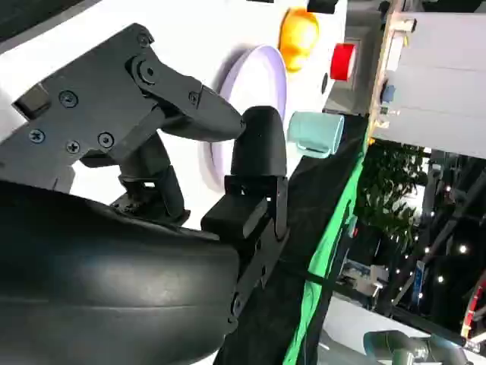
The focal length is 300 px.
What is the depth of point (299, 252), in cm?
91.6
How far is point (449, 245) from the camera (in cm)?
473.7
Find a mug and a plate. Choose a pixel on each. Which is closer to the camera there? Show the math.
Mug: pixel (315, 133), depth ≈ 57.4 cm
Plate: pixel (258, 80), depth ≈ 39.9 cm
Compare the depths: 39.9 < 57.4
Answer: plate
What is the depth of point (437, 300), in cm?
486.4
